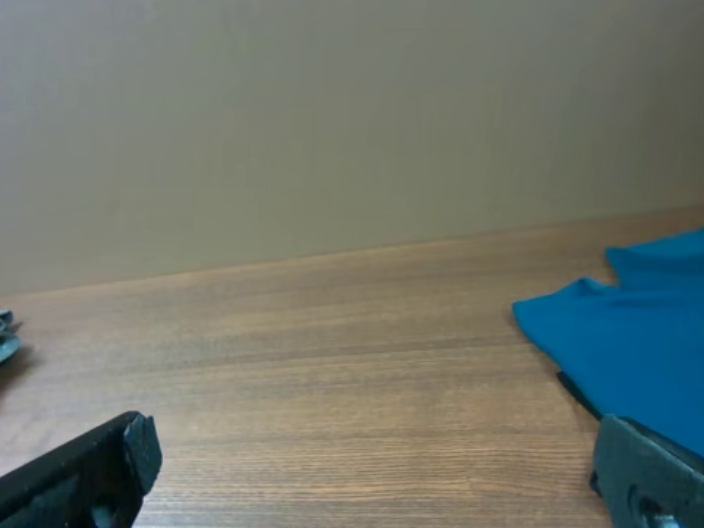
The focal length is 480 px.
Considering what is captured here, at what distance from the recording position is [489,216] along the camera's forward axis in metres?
0.60

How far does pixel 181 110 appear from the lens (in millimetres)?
588

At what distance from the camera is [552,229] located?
0.58m

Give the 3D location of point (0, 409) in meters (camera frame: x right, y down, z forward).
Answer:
(-0.345, 0.144, 0.483)

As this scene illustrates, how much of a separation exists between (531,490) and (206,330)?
0.38 meters

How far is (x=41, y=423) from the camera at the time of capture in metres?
0.45

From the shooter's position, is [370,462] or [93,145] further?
[93,145]

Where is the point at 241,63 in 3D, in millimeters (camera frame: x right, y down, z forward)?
(-126, -230, 552)

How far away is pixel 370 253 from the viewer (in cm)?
62.6

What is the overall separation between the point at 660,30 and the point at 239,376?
551 mm

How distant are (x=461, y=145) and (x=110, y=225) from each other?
1.608 ft

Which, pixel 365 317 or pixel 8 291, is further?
pixel 8 291

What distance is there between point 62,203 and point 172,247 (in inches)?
6.25

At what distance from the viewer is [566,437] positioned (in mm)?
305

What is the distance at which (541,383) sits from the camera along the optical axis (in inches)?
13.88

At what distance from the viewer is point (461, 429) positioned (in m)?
0.33

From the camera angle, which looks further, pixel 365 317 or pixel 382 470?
pixel 365 317

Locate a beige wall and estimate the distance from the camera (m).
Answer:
(354, 118), 0.564 m
